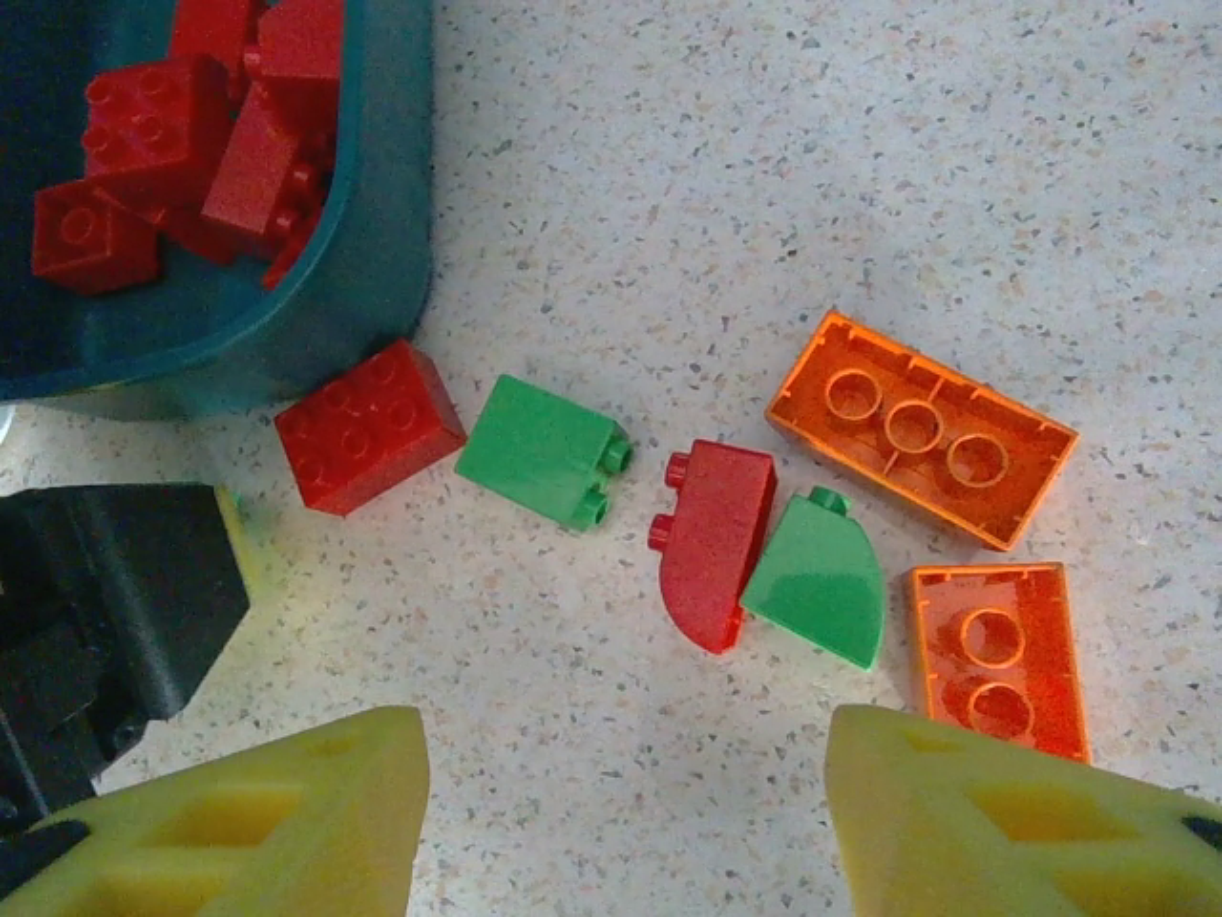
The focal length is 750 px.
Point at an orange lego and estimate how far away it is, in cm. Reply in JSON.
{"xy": [944, 440], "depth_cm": 17.8}
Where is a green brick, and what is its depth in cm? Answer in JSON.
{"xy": [548, 453], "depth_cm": 20.4}
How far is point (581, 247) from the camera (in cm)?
23.2
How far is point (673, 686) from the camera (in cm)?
19.9
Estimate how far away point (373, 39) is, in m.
0.194
